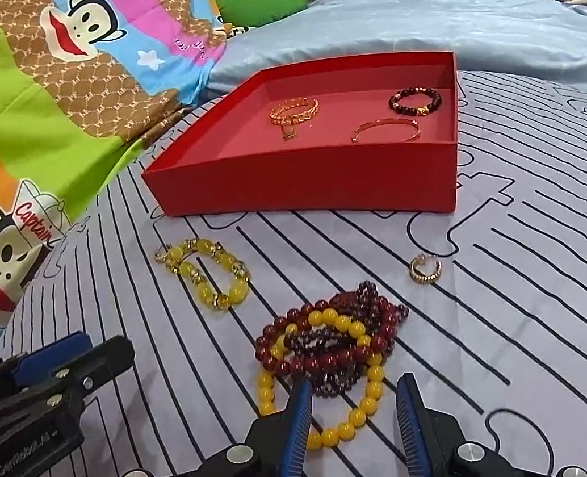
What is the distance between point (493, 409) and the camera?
0.380 feet

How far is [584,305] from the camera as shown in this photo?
0.431ft

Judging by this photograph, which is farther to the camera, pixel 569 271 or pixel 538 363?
pixel 569 271

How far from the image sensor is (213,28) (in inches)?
32.26

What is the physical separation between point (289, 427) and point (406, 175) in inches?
6.20

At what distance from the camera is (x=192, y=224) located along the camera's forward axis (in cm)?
28.7

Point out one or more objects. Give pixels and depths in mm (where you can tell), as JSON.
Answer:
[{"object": "red tray", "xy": [306, 185], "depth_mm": 230}, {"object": "yellow glass bead bracelet", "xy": [206, 272]}]

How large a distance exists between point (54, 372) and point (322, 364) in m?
0.124

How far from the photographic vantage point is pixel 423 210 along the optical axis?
0.211 meters

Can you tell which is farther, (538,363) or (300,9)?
(300,9)

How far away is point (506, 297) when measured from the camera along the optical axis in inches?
5.99

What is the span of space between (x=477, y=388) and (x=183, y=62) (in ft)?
2.498

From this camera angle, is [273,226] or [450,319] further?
[273,226]

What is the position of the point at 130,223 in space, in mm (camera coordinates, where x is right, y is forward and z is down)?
(-166, 332, -21)

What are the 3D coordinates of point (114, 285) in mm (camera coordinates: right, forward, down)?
(-151, 267, 33)

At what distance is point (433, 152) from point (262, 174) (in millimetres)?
111

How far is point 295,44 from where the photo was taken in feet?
1.899

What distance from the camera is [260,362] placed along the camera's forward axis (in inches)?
6.77
